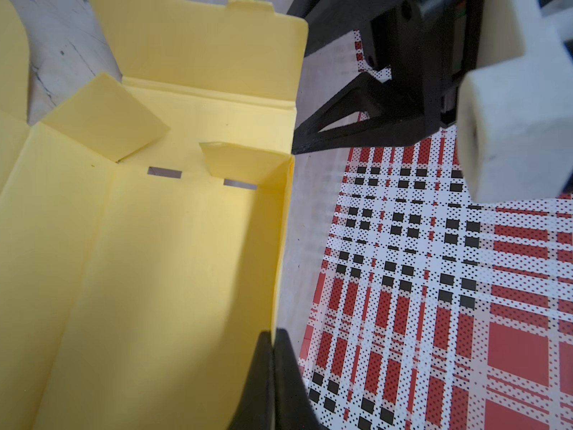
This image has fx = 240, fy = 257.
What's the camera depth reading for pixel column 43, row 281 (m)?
I'd say 0.10 m.
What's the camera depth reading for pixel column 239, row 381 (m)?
About 0.11 m from the camera.
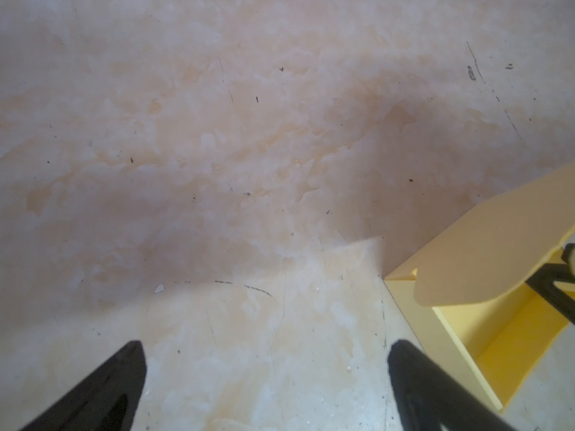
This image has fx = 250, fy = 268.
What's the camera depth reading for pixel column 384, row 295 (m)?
I'd say 0.24 m.
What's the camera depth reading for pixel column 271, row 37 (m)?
About 0.28 m from the camera.
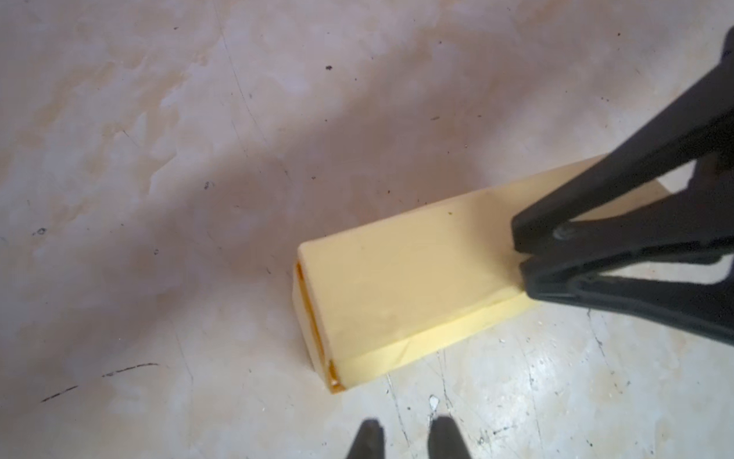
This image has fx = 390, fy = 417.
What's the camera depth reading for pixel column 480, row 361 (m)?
I'd say 0.24 m.
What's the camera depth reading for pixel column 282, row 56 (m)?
About 0.25 m from the camera.
